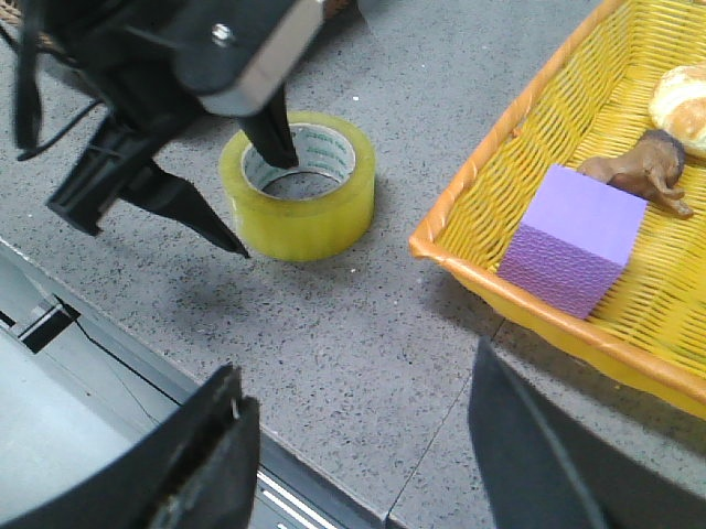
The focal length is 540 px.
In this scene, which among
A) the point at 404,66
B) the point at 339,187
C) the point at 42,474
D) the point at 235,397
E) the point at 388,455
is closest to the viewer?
the point at 235,397

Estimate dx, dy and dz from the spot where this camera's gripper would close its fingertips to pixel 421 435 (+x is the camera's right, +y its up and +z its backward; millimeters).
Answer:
(38, -73, -194)

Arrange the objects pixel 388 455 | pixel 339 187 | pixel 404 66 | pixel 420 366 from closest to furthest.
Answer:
pixel 388 455
pixel 420 366
pixel 339 187
pixel 404 66

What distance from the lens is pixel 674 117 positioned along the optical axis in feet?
1.386

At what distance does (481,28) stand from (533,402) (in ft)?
1.868

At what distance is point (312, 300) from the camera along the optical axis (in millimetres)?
369

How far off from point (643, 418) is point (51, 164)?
468mm

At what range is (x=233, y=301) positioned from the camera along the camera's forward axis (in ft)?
1.208

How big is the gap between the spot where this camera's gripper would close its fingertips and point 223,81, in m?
0.130

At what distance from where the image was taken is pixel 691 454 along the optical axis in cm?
30.3

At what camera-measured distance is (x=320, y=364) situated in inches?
13.33

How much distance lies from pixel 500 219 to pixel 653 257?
0.110 m

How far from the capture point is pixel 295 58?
8.57 inches

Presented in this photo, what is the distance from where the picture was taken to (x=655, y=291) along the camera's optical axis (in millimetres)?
358

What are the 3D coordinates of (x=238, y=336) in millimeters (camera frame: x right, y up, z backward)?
(-72, -55, -351)

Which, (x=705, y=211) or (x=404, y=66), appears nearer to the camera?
(x=705, y=211)

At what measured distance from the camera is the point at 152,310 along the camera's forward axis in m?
0.363

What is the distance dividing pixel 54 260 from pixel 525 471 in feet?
1.269

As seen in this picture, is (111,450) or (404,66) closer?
(404,66)

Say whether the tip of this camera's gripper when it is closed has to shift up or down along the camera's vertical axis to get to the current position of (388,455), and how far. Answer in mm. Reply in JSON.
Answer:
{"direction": "down", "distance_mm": 82}

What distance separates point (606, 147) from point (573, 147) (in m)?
0.029

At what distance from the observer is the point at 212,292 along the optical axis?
373 millimetres

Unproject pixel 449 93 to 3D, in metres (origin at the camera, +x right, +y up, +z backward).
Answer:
(0.094, 0.149, -0.512)

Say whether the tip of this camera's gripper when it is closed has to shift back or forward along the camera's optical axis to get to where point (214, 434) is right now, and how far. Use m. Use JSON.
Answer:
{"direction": "back", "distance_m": 0.029}

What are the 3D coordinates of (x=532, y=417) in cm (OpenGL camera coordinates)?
(2.9, -2.6, -8.6)

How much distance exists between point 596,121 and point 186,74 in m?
0.382

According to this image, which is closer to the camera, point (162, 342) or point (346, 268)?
point (162, 342)
